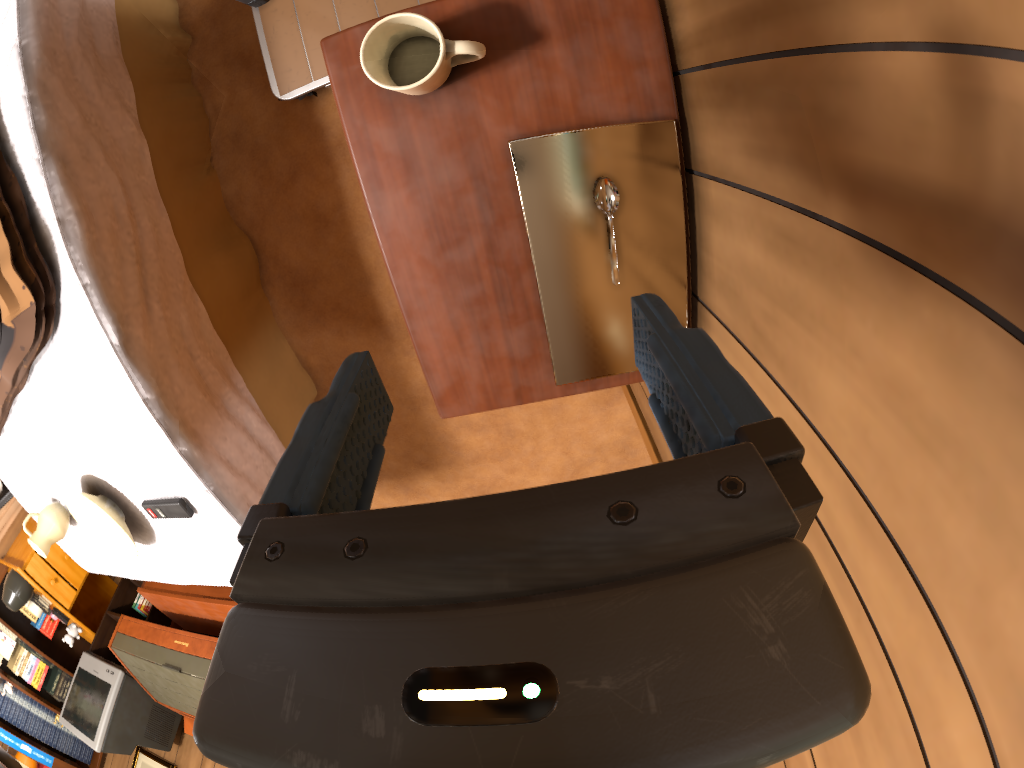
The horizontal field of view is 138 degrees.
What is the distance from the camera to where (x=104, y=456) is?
642 millimetres

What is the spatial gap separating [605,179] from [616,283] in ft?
0.44

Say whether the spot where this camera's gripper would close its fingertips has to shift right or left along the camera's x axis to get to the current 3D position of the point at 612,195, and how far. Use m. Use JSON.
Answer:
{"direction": "right", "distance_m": 0.120}

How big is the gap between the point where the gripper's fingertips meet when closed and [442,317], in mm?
417

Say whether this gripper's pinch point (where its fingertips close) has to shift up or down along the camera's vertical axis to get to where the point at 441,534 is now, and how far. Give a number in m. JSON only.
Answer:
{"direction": "down", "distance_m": 0.034}

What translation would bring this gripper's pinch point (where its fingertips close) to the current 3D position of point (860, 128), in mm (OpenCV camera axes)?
(225, -152, 17)

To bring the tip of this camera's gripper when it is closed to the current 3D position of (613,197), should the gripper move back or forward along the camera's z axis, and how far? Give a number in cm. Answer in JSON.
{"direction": "forward", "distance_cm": 30.1}

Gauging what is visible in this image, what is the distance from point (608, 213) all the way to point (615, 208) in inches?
0.41

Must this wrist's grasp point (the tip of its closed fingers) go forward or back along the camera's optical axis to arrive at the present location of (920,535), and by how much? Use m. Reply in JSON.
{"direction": "forward", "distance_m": 0.023}

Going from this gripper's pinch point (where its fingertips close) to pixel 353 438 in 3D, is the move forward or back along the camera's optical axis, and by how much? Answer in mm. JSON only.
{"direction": "back", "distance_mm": 30}

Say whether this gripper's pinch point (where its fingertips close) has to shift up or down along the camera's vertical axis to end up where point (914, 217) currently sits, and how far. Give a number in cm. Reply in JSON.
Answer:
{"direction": "up", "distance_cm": 8.6}

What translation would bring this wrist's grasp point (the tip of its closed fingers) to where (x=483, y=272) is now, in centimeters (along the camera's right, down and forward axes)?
(-3.3, -13.0, 36.7)

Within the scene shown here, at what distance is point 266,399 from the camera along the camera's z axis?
40.63 inches

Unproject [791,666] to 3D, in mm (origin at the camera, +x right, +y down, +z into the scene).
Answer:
(32, 32, 34)

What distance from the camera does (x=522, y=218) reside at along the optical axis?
0.48 meters

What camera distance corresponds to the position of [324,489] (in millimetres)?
97

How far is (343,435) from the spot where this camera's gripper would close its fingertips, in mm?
65

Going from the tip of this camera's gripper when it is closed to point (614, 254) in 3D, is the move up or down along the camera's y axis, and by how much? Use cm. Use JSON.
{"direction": "up", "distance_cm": 14.8}

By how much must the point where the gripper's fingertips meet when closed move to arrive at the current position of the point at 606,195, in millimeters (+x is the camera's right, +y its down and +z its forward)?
(113, -210, 302)
